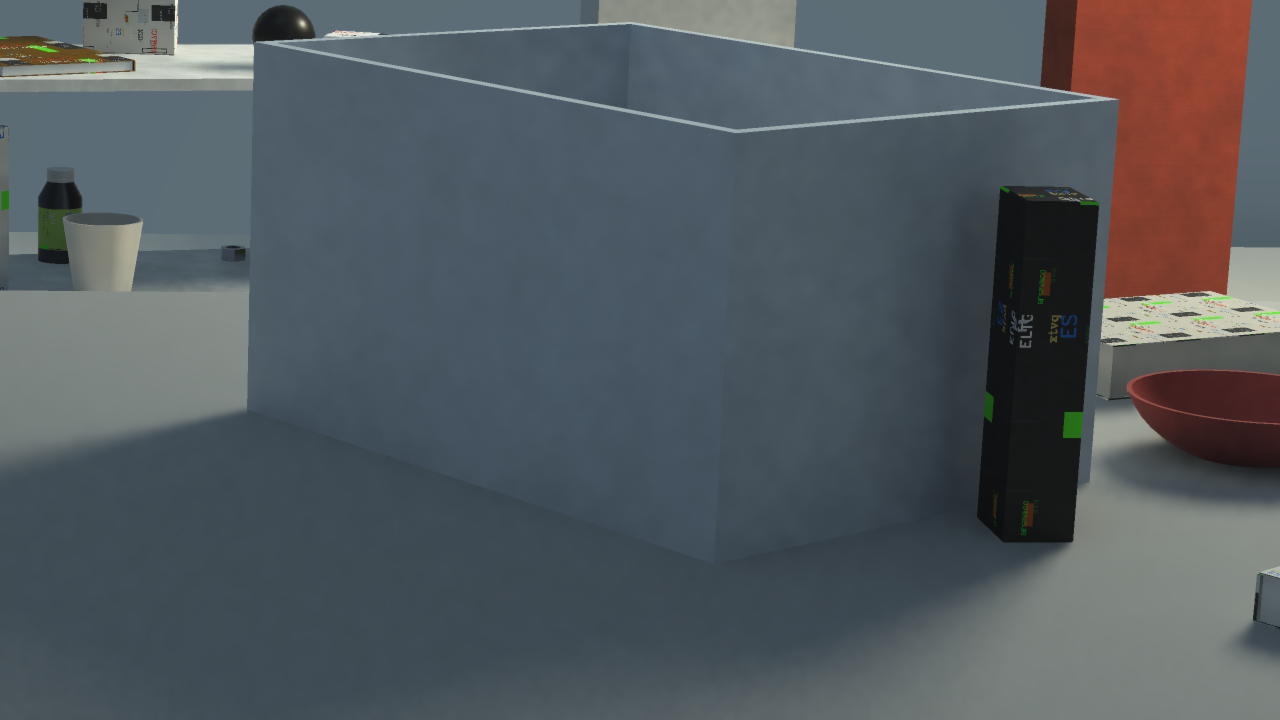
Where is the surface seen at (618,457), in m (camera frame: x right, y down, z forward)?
(-0.011, 0.051, 1.618)

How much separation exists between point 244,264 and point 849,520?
189.6 centimetres

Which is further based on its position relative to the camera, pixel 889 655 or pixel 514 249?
pixel 514 249

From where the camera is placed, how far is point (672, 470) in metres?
1.59

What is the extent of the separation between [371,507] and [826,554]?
245mm

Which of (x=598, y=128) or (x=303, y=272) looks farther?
(x=303, y=272)

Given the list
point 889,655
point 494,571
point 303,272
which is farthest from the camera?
point 303,272

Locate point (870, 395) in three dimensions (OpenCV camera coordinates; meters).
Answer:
(0.121, 0.019, 1.632)

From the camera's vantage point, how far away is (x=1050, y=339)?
161.8cm

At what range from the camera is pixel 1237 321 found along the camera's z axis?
2.08 metres

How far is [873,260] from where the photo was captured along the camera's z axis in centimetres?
161.4

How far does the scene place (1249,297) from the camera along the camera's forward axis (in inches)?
241.64

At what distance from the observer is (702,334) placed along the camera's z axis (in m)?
1.56

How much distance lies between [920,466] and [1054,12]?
283.9 cm

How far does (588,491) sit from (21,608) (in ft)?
1.07

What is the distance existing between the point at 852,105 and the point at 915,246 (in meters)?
0.25

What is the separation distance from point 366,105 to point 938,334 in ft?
1.14

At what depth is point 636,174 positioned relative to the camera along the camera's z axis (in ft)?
5.20

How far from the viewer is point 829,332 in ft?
5.25

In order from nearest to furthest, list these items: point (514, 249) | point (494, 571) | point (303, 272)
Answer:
point (494, 571), point (514, 249), point (303, 272)

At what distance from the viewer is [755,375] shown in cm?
156.9

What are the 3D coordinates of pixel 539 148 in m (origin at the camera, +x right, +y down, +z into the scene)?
(-0.053, -0.111, 1.636)
